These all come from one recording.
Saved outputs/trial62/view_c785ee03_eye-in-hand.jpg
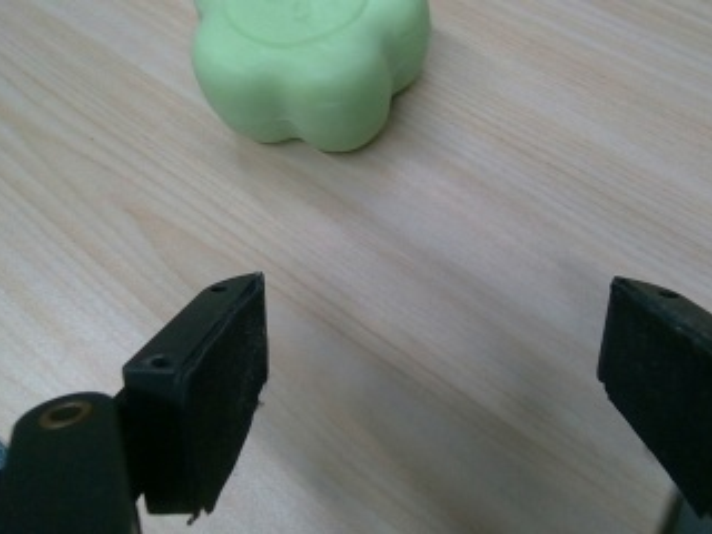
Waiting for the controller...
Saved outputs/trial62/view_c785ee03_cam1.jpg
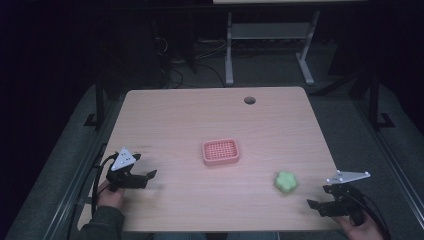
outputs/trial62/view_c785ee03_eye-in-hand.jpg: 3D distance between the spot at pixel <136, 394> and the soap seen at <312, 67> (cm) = 8.6
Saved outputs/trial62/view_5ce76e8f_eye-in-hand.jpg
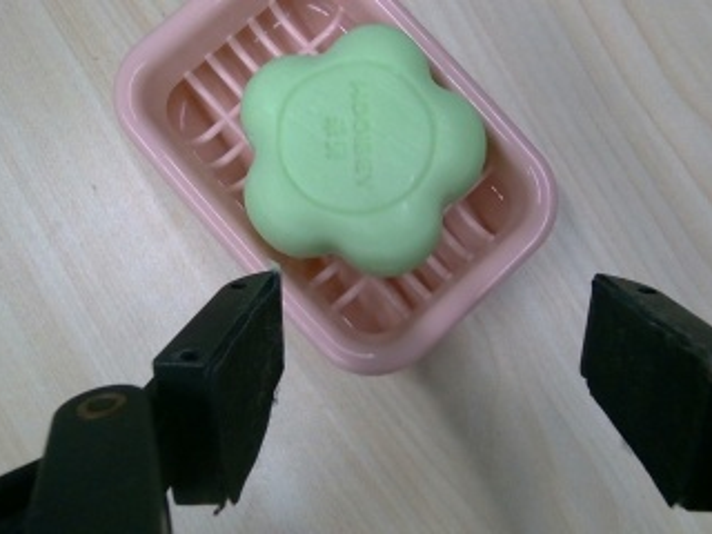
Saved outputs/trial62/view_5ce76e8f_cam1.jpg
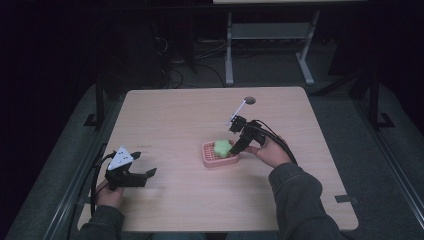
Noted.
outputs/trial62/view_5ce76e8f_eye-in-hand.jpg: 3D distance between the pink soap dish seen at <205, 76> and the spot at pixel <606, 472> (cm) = 18.2
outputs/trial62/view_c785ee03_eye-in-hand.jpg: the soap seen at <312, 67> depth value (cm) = 11.8
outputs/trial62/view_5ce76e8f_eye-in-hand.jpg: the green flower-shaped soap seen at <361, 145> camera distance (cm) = 11.7
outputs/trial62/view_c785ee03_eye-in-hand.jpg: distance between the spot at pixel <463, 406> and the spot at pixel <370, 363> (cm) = 2.7
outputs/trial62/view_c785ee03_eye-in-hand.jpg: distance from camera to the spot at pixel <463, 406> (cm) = 12.4
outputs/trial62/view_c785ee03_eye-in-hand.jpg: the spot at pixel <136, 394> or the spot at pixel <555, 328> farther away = spot at pixel <555, 328>
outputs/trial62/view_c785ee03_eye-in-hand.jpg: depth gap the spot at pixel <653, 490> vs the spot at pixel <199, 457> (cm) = 4.6
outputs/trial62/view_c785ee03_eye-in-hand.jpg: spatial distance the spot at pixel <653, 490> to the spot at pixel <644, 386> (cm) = 5.6
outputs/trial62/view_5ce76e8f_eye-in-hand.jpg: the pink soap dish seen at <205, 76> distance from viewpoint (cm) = 14.5
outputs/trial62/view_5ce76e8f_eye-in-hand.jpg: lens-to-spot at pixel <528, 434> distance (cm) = 16.2
